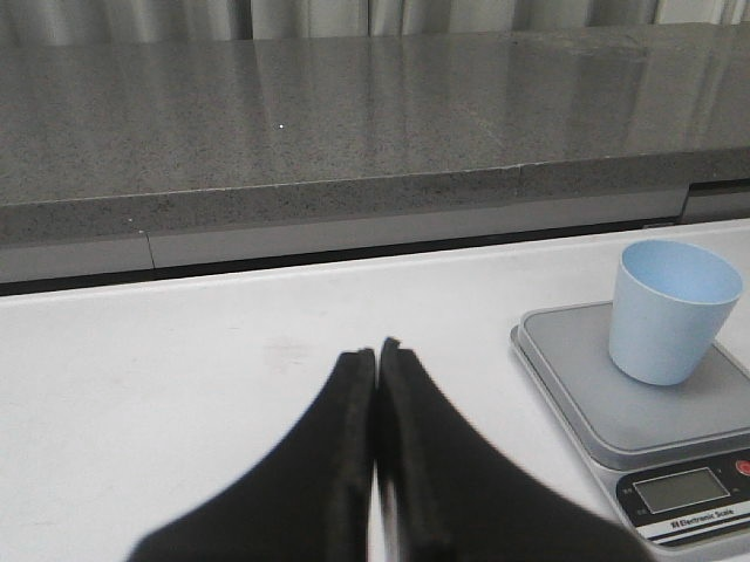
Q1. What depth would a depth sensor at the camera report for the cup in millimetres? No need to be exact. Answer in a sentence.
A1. Its depth is about 360 mm.

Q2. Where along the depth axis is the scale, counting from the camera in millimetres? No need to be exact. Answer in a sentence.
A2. Its depth is about 365 mm.

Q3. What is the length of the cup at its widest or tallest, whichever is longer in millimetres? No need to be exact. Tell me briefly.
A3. Probably 99 mm.

